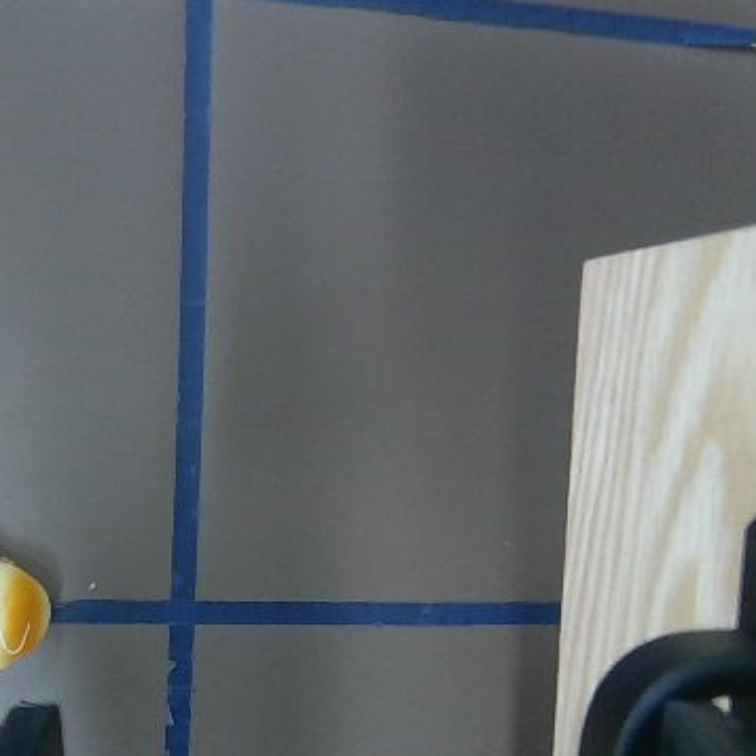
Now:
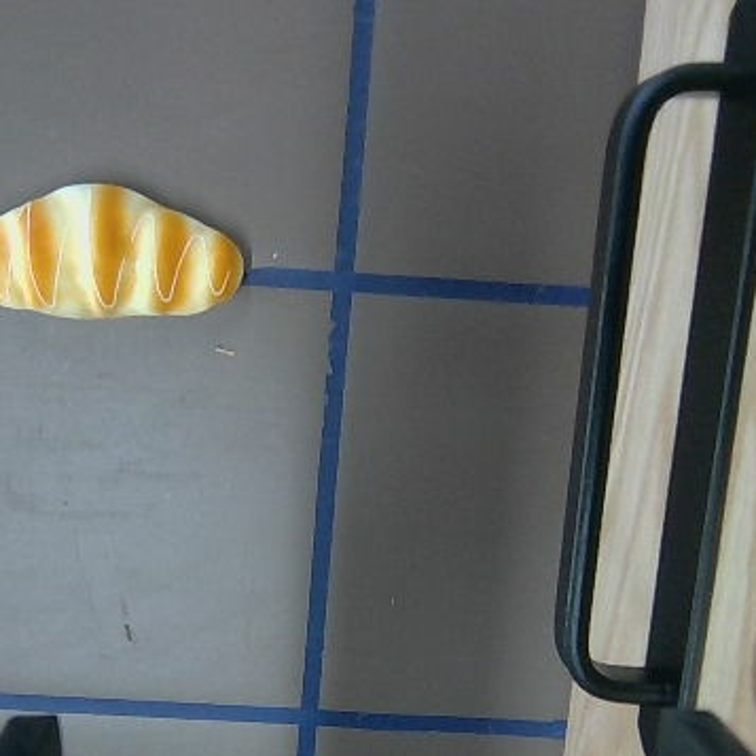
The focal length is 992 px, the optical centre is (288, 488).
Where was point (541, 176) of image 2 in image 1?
[422, 476]
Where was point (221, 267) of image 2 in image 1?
[17, 620]
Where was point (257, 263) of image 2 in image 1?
[69, 596]
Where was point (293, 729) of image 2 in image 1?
out of view
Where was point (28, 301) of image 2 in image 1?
out of view
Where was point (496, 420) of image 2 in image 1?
out of view
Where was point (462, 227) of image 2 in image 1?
[329, 540]
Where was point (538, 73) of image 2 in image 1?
[414, 355]
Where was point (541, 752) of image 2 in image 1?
out of view
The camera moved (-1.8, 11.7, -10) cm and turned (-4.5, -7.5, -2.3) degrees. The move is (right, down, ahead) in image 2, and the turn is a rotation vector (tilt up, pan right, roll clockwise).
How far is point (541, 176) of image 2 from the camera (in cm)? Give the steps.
Match in image 1: (422, 476)
Lens distortion: small
With the camera's turn undone = (422, 476) rotated by (4.5, 7.5, 2.3) degrees = (560, 405)
Parallax in y = 405 - 176 = 229 px
Pixels from centre = 405 - 488 = -83 px
Depth = (focal length · move down - pixels from centre · move ahead) / parallax = (992 · 11.7 - (-83) · (-10)) / 229 = (11606.4 - 830) / 229 = 10776.4 / 229 = 47.1 cm
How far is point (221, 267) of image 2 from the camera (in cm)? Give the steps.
Match in image 1: (17, 620)
Lens distortion: small
With the camera's turn undone = (17, 620) rotated by (4.5, 7.5, 2.3) degrees = (151, 531)
Parallax in y = 531 - 267 = 264 px
Pixels from centre = 531 - 488 = 43 px
Depth = (focal length · move down - pixels from centre · move ahead) / parallax = (992 · 11.7 - 43 · (-10)) / 264 = (11606.4 - (-430)) / 264 = 12036.4 / 264 = 45.6 cm
